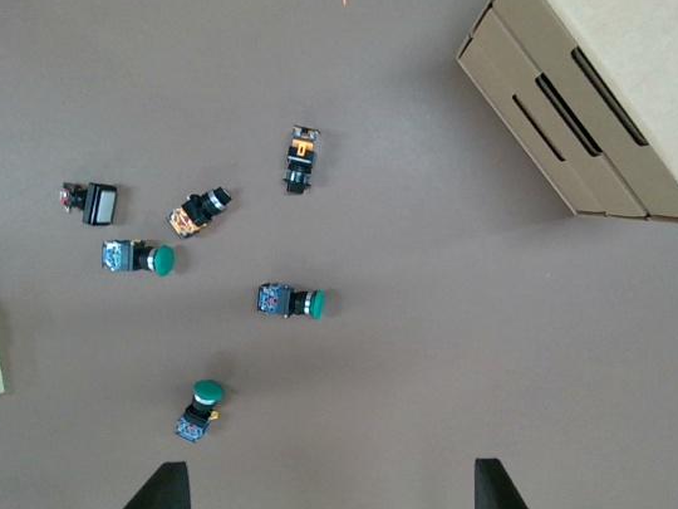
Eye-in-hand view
relative position of the cardboard box seen at (622,88) wrt fingertips in gripper coords
Answer in a sentence. The three-part move needed to put the fingertips on the cardboard box seen at (622,88) is 0.194 meters to the right, 0.181 meters up and 0.196 meters forward.
